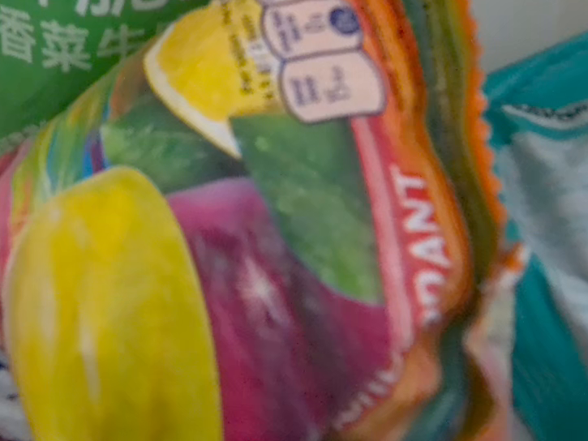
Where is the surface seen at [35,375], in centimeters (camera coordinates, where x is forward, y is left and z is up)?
(6.2, 3.1, -1.7)

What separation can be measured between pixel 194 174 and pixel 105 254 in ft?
0.05

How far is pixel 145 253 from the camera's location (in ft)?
0.20

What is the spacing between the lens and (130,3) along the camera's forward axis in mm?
86

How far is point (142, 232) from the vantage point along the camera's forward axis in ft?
0.21

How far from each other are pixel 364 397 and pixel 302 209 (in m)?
0.02

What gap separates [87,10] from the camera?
85mm

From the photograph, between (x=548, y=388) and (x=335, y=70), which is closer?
(x=335, y=70)

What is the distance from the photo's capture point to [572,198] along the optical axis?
0.10m

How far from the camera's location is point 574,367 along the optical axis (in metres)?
0.10

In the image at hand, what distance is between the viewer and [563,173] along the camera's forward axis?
10.6 centimetres

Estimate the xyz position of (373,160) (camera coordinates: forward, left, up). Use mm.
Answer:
(68, -8, 7)

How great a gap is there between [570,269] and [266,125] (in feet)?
0.19

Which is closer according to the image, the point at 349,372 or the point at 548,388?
the point at 349,372

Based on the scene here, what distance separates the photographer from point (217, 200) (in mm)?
64

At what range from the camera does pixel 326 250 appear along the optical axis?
66 mm

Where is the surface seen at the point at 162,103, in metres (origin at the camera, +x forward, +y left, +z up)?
(0.067, 0.017, 0.014)

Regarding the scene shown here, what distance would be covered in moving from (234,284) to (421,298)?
2.1 centimetres

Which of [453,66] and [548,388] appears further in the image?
[548,388]

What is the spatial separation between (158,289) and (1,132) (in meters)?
0.06

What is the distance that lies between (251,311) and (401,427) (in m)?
0.02
